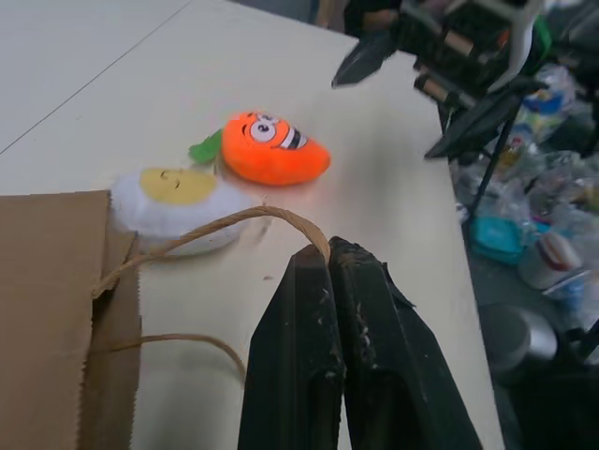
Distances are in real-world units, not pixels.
How far apart, point to point, are point <145, 187> and point <393, 180>?
approx 24.9 centimeters

Can you tell how far point <183, 189> is from the camera?
About 26.0 centimeters from the camera.

Point <471, 33> nearer to the lens than point <145, 187>? Yes or no?
yes

Please tell me whether point <370, 191> or point <511, 56> is farther from the camera.
Probably point <370, 191>.

What's the z-distance of point <504, 104> from the camera?
23.5 centimeters.

Please report the distance between the lens and point <393, 180>.
That's 39.3 centimeters.

Give the 3D distance separating point <370, 191> and point <504, 104>.
Close to 15.4 centimeters.

